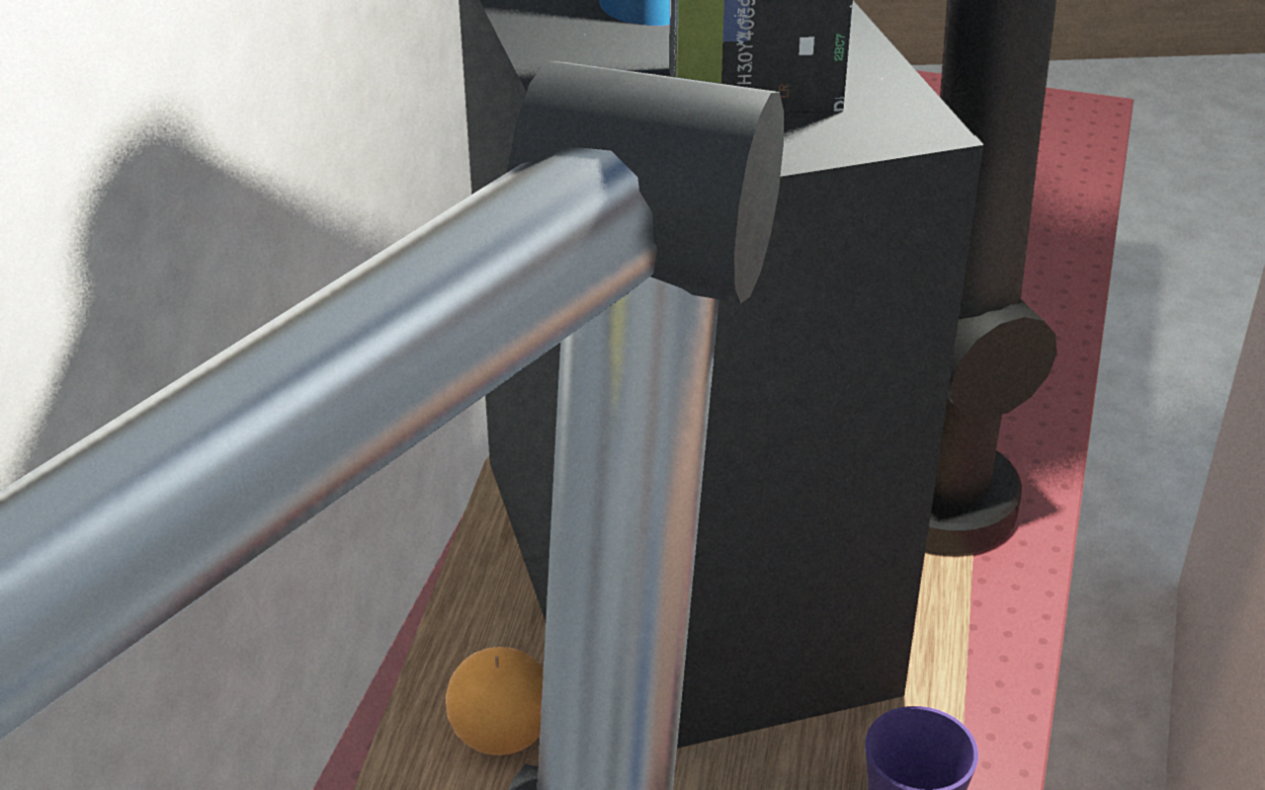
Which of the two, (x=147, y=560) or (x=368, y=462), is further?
(x=368, y=462)

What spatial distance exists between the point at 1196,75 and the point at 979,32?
2788 millimetres

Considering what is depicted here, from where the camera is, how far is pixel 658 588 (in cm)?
95.2

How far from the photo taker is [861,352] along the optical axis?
111.4 centimetres

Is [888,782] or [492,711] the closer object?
[888,782]

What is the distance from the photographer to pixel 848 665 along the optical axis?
1301 millimetres

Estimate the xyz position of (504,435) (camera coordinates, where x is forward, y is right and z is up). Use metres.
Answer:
(1.444, -0.106, -0.034)

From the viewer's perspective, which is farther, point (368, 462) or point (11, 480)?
point (11, 480)

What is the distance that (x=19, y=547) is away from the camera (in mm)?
669

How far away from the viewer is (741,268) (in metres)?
0.862

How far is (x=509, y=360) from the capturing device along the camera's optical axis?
80.2 centimetres

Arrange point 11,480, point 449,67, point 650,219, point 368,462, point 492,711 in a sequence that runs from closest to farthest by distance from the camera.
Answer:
point 368,462, point 650,219, point 492,711, point 11,480, point 449,67

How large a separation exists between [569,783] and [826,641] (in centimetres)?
32.5

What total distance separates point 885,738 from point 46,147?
775 mm

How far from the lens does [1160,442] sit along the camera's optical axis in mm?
2790

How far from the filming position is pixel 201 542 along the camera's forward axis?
0.705 m

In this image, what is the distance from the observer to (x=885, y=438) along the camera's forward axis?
1.168m

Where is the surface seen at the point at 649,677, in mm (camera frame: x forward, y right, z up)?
(976, 10, -159)

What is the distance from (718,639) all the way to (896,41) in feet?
8.991

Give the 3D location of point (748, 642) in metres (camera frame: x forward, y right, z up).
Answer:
(1.253, 0.084, -0.178)

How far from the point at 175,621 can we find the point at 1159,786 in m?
1.285

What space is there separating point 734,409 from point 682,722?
0.957 feet

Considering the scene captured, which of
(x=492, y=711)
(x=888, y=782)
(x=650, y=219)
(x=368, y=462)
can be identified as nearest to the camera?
(x=368, y=462)
